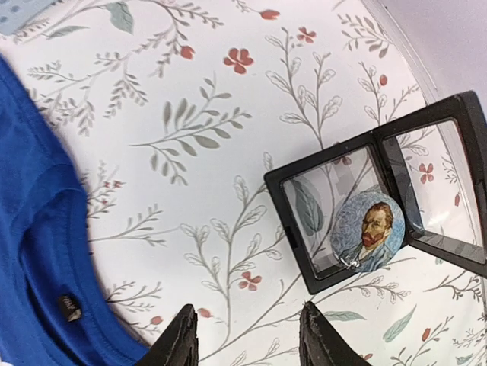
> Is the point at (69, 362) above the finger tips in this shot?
No.
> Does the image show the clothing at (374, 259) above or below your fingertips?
In the image, the clothing at (374, 259) is above the fingertips.
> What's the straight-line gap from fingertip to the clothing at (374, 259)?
That's about 75mm.
